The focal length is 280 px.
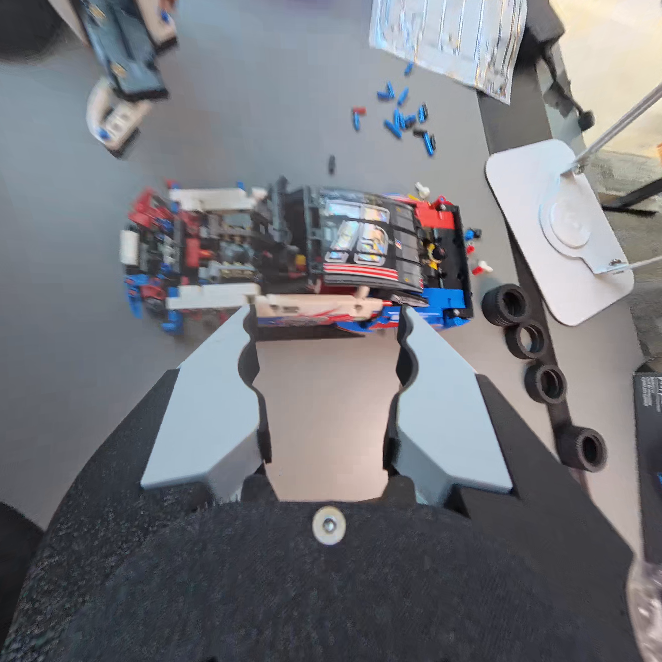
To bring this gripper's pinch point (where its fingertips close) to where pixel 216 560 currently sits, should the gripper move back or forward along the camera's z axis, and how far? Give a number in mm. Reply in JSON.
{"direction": "back", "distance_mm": 107}

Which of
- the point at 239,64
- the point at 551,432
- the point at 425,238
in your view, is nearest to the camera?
the point at 425,238

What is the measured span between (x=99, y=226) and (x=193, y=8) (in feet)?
0.786

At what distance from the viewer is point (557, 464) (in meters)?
0.064

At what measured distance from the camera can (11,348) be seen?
19.1 cm

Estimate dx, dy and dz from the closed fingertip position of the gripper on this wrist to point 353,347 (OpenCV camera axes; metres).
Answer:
(0.021, 0.029, 0.104)

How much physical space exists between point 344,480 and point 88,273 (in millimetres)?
260

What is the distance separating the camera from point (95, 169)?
0.223 m

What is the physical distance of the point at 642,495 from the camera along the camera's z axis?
0.311 meters

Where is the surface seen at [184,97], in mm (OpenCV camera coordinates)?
(-133, -211, 252)

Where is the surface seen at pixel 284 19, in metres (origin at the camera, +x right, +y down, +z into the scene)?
(-0.049, -0.329, 0.294)

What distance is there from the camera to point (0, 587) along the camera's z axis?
15.6 cm

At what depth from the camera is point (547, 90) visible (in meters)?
0.396

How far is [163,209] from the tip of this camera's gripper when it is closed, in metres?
0.158

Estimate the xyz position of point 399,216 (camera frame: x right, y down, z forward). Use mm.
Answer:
(53, -89, 216)

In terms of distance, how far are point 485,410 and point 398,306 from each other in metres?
0.154

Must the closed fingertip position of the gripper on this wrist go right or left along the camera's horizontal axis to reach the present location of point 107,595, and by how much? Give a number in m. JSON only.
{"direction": "left", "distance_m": 0.034}

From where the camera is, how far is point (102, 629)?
1.52 inches

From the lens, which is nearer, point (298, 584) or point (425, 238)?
point (298, 584)

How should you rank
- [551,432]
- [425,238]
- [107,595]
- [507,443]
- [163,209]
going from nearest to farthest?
[107,595]
[507,443]
[163,209]
[425,238]
[551,432]

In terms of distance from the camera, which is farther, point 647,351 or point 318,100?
point 647,351

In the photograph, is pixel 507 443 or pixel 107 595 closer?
pixel 107 595

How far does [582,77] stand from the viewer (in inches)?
64.60

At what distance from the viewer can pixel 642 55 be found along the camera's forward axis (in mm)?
1872

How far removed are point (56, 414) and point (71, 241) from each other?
128 mm

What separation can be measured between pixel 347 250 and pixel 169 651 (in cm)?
18.8

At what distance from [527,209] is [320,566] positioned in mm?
427
